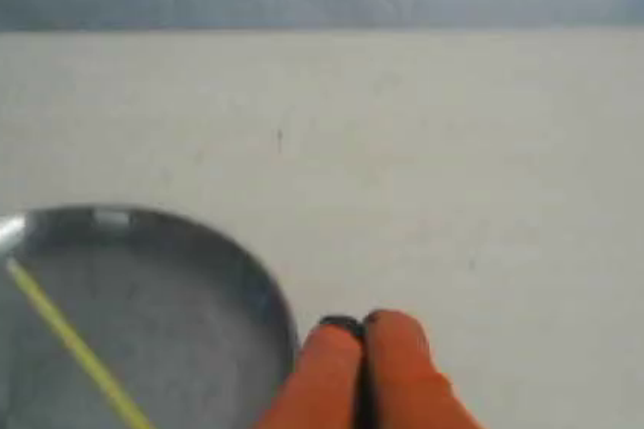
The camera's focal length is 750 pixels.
fingertips—the stick at (87, 364) distance?
Approximately 27.6 centimetres.
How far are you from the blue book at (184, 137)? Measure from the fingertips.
Blue book not found.
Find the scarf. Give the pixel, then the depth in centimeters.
Not found.
